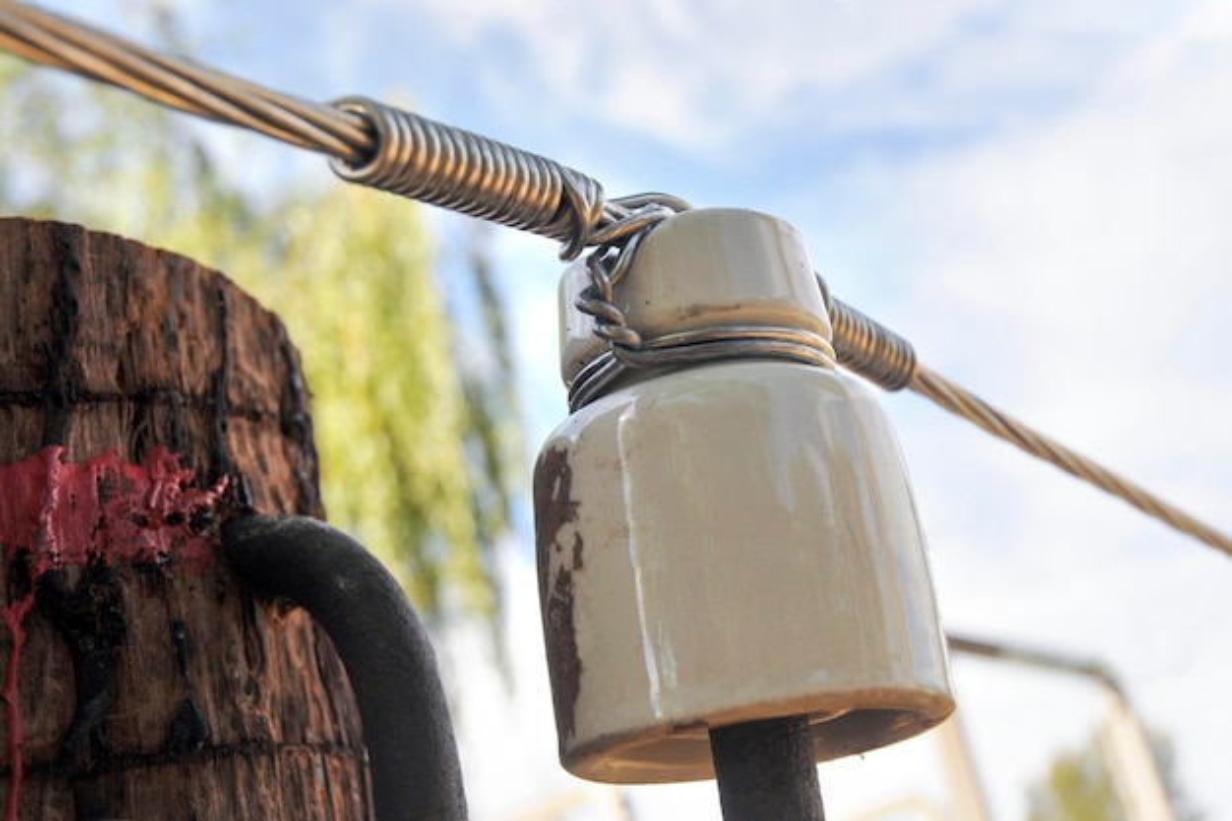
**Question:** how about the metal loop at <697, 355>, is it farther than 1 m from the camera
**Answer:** No.

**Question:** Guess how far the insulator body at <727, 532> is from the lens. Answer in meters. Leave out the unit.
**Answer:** 0.386

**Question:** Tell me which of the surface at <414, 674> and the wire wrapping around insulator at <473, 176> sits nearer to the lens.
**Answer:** wire wrapping around insulator at <473, 176>

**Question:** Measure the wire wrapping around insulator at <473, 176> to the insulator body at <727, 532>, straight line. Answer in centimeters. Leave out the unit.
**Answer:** 8.9

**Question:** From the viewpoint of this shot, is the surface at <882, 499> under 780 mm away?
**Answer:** Yes.

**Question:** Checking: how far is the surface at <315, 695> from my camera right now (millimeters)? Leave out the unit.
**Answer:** 525

